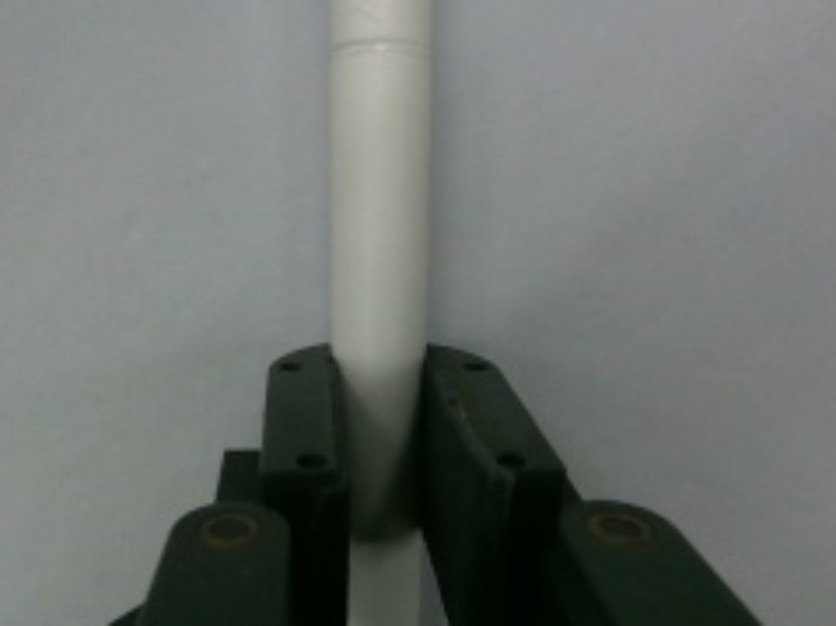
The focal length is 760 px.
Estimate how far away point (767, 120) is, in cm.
10.3
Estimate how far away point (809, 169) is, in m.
0.104
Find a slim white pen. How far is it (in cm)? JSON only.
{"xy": [379, 201], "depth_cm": 8.5}
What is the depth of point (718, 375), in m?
0.109
